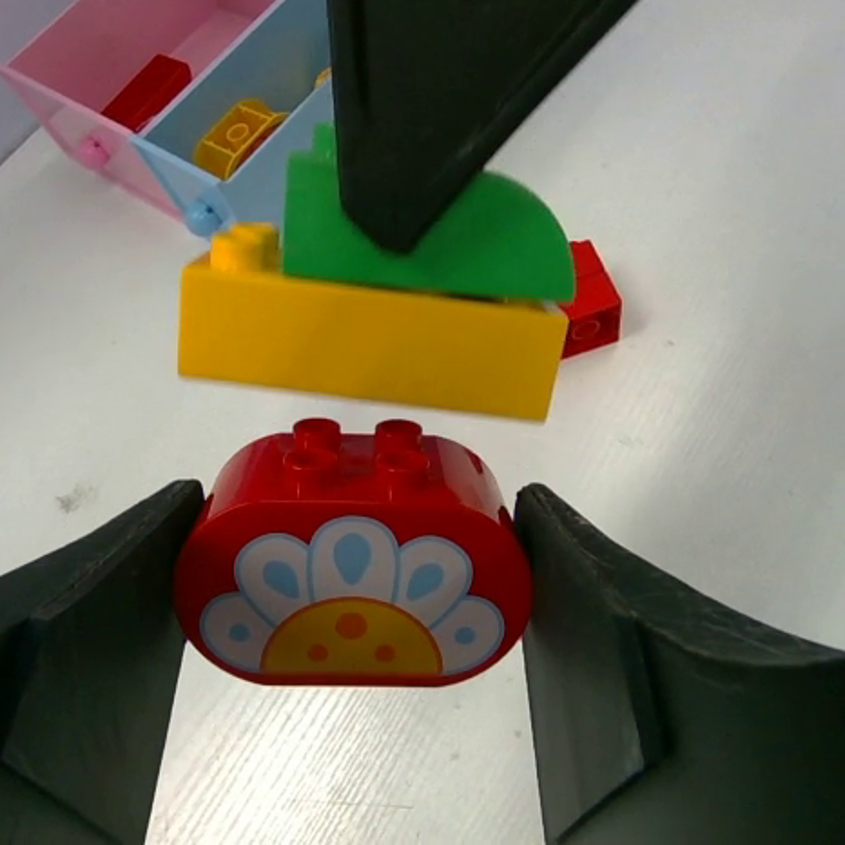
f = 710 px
(1) In image pixels, stepping by dx = x of the green lego at 499,245 minus x of the yellow brick at 252,327 moves you which way, left or right?
Solution: right
(2) If the yellow brick at 252,327 had been mistakenly moved to exactly where the green lego at 499,245 is, which way would it need to go back in the image, right or left?
Solution: left
